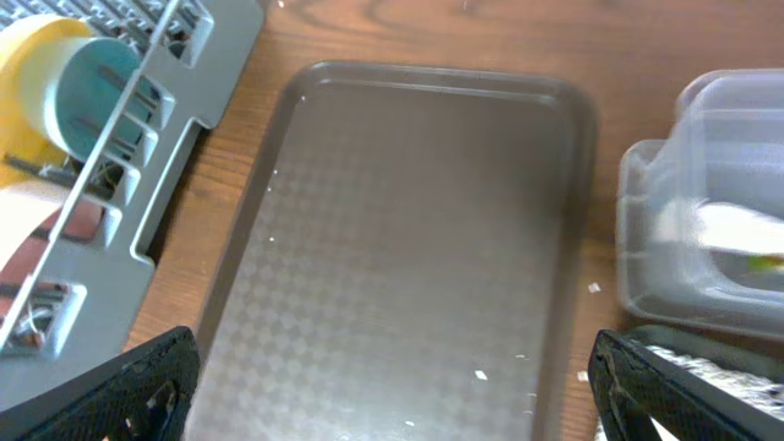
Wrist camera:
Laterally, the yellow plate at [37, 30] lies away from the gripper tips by 0.287m to the left.
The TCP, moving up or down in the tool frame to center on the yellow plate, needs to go 0.078m up.
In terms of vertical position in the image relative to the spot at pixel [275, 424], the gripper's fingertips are further up.
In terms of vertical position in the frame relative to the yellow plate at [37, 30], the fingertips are further down.
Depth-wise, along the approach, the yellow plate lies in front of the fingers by 0.281m.
